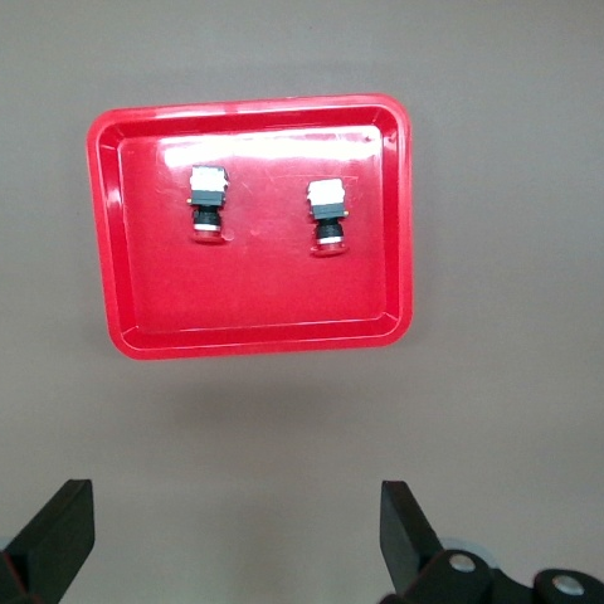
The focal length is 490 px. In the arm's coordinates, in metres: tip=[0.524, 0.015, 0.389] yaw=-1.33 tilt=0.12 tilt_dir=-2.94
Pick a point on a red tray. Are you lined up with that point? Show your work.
Red tray: pixel (247, 295)
Going straight down, the gripper lands at: (261, 289)
Error right in the image ≈ -0.016 m
Error up in the image ≈ -0.005 m
Image right, in the arm's axes = (cos(yaw), sin(yaw)) = (cos(-1.33), sin(-1.33)) = (0.238, -0.971)
Image up, in the arm's axes = (-sin(yaw), cos(yaw)) = (0.971, 0.238)
Move = error right × image right + error up × image up = -0.016 × (0.238, -0.971) + (-0.005) × (0.971, 0.238) = (-0.009, 0.014) m
New position = tip + move = (0.524, 0.015) + (-0.009, 0.014) = (0.515, 0.029) m
Distance to move = √((-0.009)² + 0.014²) = 0.017 m
Lined up (within 0.02 m)? 0.017 < 0.02, so yes
